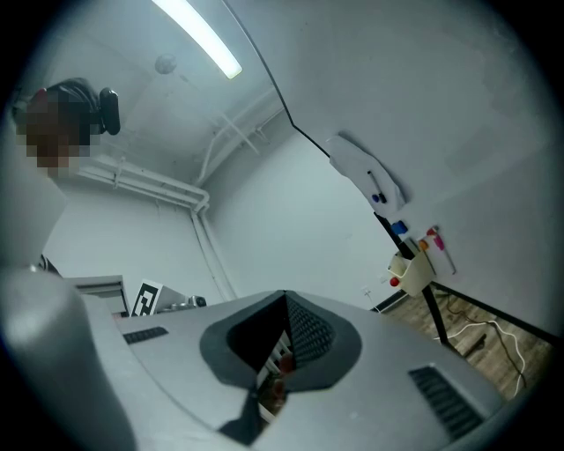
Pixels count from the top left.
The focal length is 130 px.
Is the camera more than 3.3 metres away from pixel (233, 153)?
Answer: No
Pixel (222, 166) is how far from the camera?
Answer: 2.35 metres
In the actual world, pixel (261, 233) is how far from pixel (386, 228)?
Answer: 1.60 metres
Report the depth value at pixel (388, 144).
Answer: 0.20 metres
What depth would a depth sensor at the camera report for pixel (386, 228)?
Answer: 0.43 metres
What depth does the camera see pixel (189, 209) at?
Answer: 1.98 metres
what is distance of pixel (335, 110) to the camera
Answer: 0.25 metres
